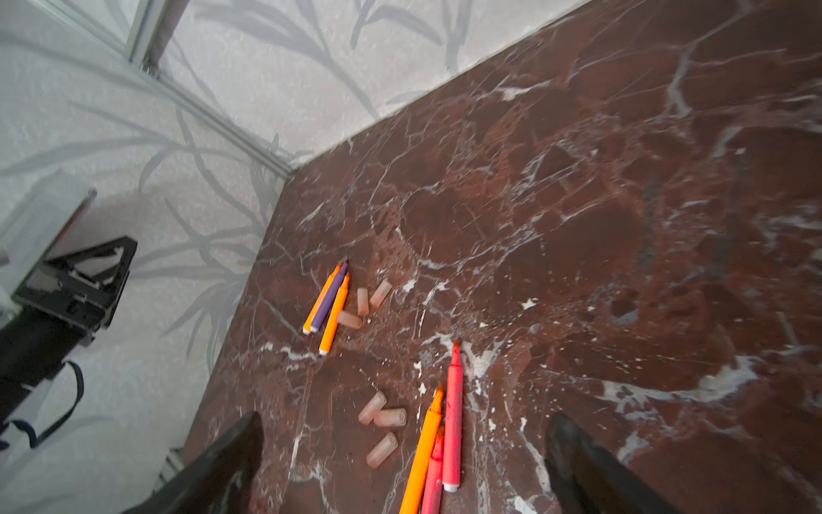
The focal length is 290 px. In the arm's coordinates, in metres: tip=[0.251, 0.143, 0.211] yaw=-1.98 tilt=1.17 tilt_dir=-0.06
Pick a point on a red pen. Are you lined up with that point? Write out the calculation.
Red pen: at (453, 418)
Where the gripper would land if lowered vertically: (558, 444)
Offset right in the picture ≈ -0.084 m
Offset up in the picture ≈ 0.022 m
Picture right, in the arm's axes = (cos(yaw), sin(yaw)) = (cos(-1.98), sin(-1.98)) = (-0.398, -0.917)
Picture up, in the arm's axes = (-sin(yaw), cos(yaw)) = (0.917, -0.398)
Move = offset right × picture right + offset up × picture up = -0.084 × (-0.398, -0.917) + 0.022 × (0.917, -0.398) = (0.054, 0.068) m
Goal = tip + move = (0.251, 0.143) + (0.054, 0.068) = (0.305, 0.211) m
Length of the move = √(0.054² + 0.068²) = 0.087 m
Lined up (within 0.02 m)? 0.087 ≥ 0.02, so no
